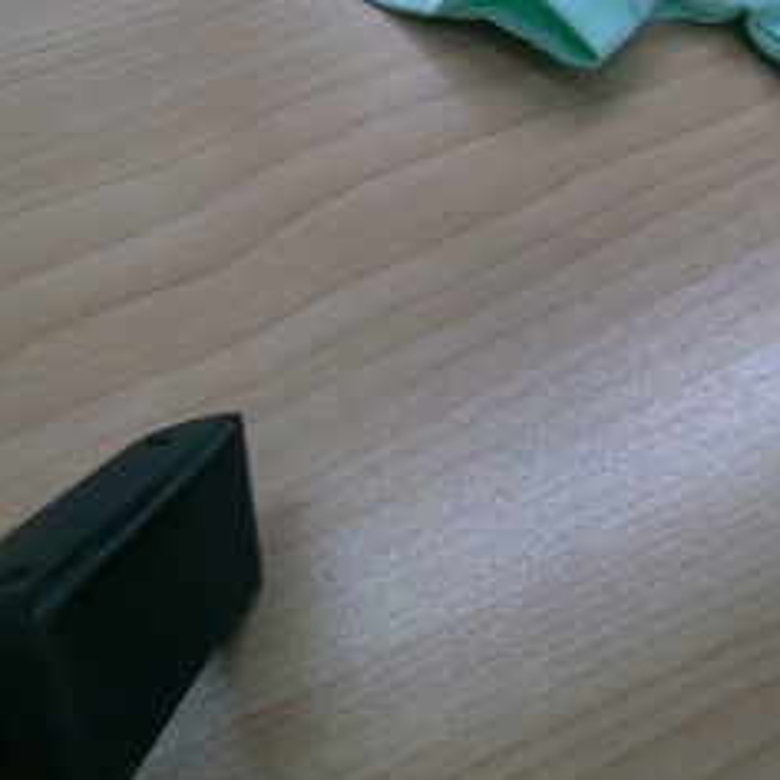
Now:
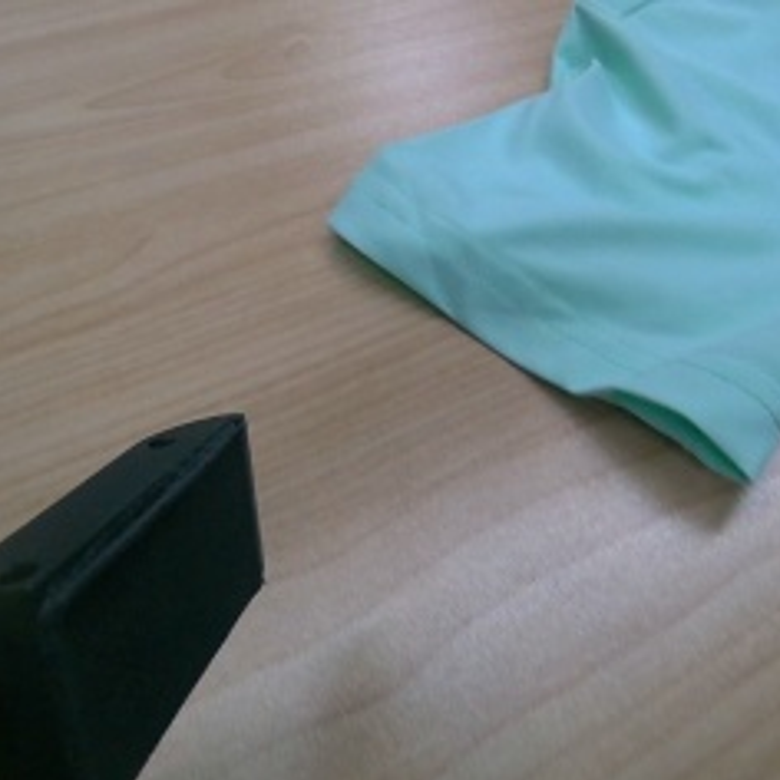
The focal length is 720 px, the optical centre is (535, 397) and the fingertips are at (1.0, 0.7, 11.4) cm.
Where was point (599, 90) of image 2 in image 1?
out of view
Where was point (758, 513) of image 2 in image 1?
[616, 122]
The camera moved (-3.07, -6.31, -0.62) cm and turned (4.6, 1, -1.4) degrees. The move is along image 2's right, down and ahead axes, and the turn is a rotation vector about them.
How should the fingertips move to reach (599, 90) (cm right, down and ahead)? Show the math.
In image 1: out of view, so can't triangulate
Depth ≈ 20.6 cm
Right of the camera = (x - centre x) × depth / focal length = (599 - 535) × 20.6 / 720 = 1.8 cm
Down from the camera = (y - centre y) × depth / focal length = (90 - 397) × 20.6 / 720 = -8.8 cm
From the fingertips = (right, down, depth) - fingertips = (1.8, -8.8, 20.6) - (1.0, 0.7, 11.4) = (0.8, -9.5, 9.2) cm
Between the fingers? no
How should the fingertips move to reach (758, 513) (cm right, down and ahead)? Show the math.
In image 1: (616, 122)
Lens distortion: small
Without the rotation = (616, 122) rotated by (-4.6, -1, 1.4) degrees = (607, 189)
Disparity in y = 189 - 513 = -324 px
Pixels from centre = 189 - 397 = -208 px
Depth = (focal length × move down - pixels from centre × move ahead) / disparity = (720 × (-6.31) - (-208) × (-0.62)) / (-324) = (-4543.2 - 128.96) / (-324) = -4672.16 / (-324) = 14.4 cm
Right of the camera = (x - centre x) × depth / focal length = (758 - 535) × 14.4 / 720 = 4.5 cm
Down from the camera = (y - centre y) × depth / focal length = (513 - 397) × 14.4 / 720 = 2.3 cm
From the fingertips = (right, down, depth) - fingertips = (4.5, 2.3, 14.4) - (1.0, 0.7, 11.4) = (3.5, 1.6, 3.0) cm
Between the fingers? no
